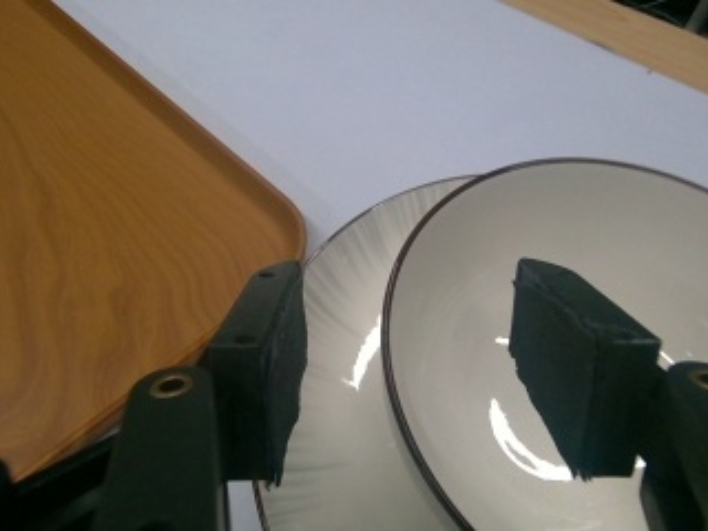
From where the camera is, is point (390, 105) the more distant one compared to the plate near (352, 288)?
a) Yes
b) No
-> a)
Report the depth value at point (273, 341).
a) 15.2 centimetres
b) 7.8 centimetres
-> b)
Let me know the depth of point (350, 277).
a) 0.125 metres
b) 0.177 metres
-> b)
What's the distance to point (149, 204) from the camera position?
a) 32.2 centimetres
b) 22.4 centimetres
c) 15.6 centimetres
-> b)
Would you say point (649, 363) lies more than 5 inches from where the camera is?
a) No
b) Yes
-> a)
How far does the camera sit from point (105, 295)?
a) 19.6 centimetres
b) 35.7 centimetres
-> a)
